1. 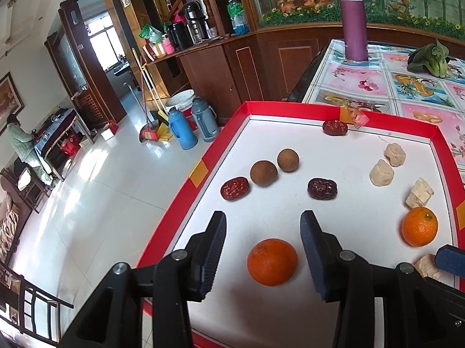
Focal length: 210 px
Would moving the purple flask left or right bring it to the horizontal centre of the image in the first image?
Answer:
left
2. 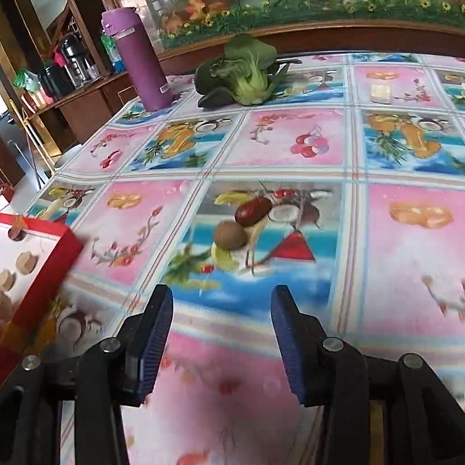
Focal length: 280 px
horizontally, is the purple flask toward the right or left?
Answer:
left
